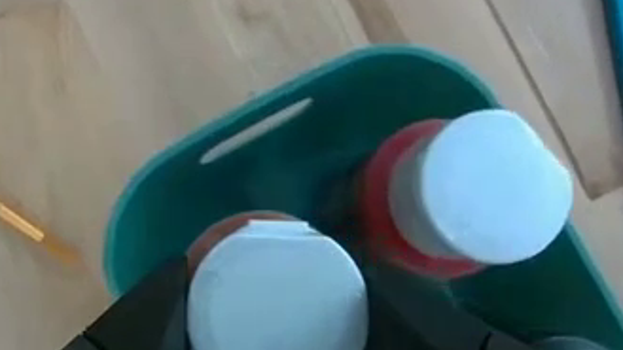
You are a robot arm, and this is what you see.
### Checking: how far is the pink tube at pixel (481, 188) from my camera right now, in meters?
About 0.104 m from the camera.

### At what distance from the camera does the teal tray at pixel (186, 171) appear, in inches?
The depth is 6.3 in.

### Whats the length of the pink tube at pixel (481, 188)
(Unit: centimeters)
around 4.2 cm

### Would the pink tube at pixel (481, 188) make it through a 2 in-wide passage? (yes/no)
yes

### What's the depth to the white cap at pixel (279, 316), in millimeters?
Approximately 92 mm.

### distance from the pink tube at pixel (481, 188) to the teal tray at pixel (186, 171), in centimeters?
They're about 7.7 cm apart.

